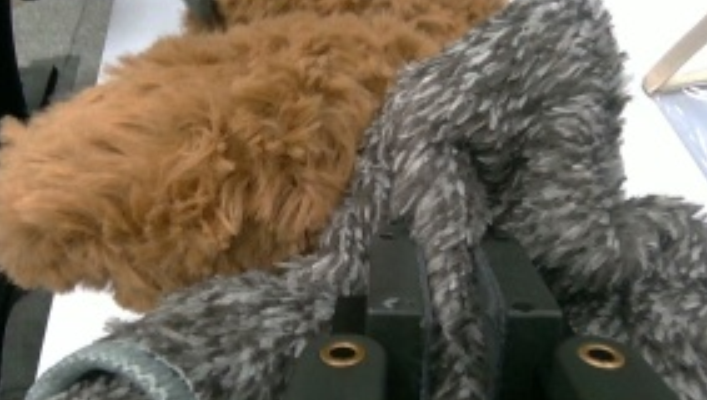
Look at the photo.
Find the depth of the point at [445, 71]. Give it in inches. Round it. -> about 4 in
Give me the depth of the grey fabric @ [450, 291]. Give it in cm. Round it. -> about 8 cm
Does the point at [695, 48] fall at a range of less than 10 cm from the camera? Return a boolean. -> false
